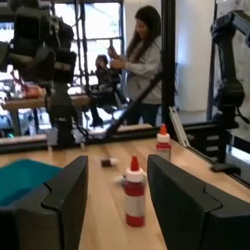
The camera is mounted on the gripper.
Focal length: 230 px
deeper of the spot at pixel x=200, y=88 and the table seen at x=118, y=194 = The spot at pixel x=200, y=88.
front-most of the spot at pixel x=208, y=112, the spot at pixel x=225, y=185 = The spot at pixel x=225, y=185.
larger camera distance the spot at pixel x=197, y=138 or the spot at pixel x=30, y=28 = The spot at pixel x=197, y=138.
